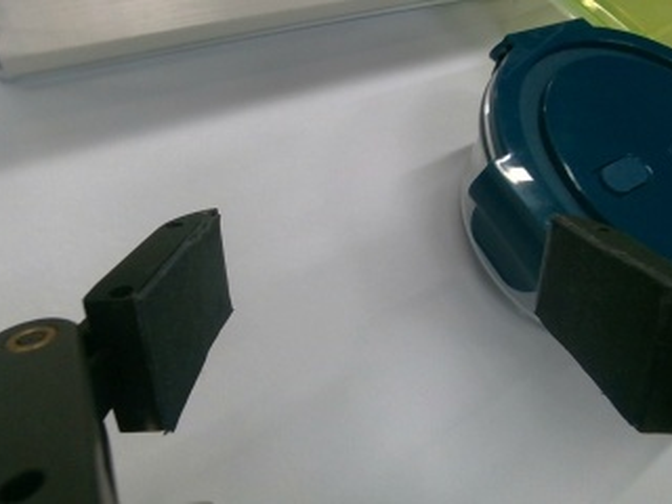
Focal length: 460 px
| depth of the surface at column 610, row 269 | 84 mm |
| depth of the surface at column 267, row 408 | 165 mm |
| depth of the surface at column 460, row 479 | 166 mm |
| depth of the surface at column 290, row 171 | 217 mm |
| depth of the surface at column 227, row 303 | 114 mm |
| depth of the surface at column 330, row 217 | 209 mm |
| the surface at column 463, row 261 depth | 212 mm |
